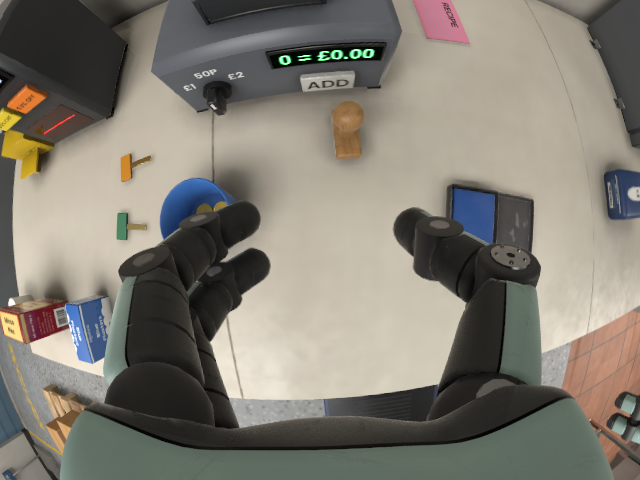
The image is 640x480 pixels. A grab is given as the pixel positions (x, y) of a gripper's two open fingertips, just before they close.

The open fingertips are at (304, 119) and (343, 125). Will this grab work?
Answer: No

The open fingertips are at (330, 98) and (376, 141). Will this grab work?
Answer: Yes

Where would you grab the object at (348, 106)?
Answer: [[323, 119], [371, 126]]

